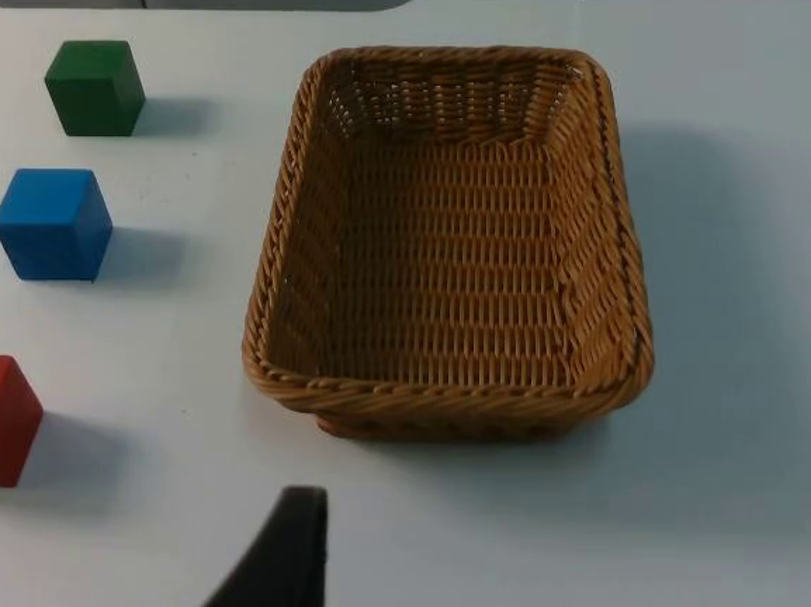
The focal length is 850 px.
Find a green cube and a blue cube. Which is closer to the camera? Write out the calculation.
Green cube: pixel (96, 85), depth ≈ 60.8 cm
Blue cube: pixel (49, 224), depth ≈ 50.8 cm
Depths: 50.8 < 60.8
Answer: blue cube
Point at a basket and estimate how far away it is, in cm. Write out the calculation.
Position in the image: (280, 297)
Edges: (263, 243), (638, 243)
Size in the image = 638 − 263 = 375 px
Physical size ≈ 19.8 cm
Distance = focal length × physical size ÷ size in the image = 850 × 19.8 ÷ 375 = 44.9 cm
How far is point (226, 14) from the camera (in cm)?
75.1
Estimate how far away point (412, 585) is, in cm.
40.1
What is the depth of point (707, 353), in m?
0.481
